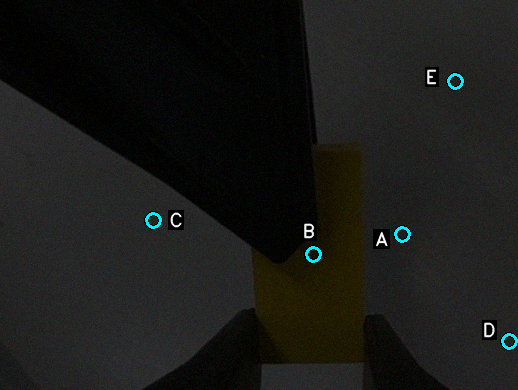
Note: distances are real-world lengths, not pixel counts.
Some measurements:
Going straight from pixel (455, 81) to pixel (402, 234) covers 3 inches.
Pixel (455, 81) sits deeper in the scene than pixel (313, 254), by 7 inches.
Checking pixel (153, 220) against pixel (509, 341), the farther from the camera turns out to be pixel (153, 220).
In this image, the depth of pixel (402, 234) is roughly 12 inches.
